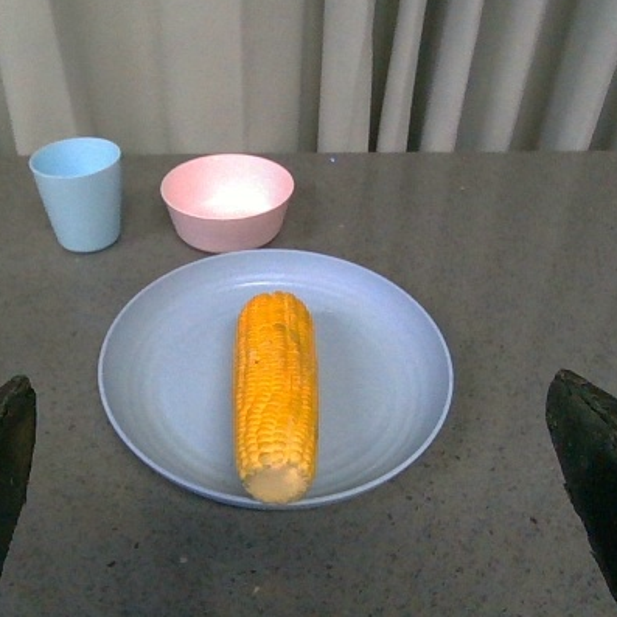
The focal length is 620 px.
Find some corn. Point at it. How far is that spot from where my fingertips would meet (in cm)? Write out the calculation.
Where the fingertips would meet: pixel (286, 390), depth ~ 10.0 cm
Corn: pixel (274, 341), depth ~ 37.1 cm
Forward = object depth - fingertip depth = 37.1 - 10.0 = 27.1 cm
Right of the fingertips ~ 1.4 cm
Down from the fingertips ~ 3.1 cm
Total distance = sqrt(forward**2 + right**2 + down**2) = sqrt(27.1**2 + 1.4**2 + 3.1**2) = 27.3 cm
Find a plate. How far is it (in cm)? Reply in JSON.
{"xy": [384, 364], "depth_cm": 41.7}
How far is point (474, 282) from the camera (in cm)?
50.9
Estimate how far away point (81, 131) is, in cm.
71.3
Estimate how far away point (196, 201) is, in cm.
59.6
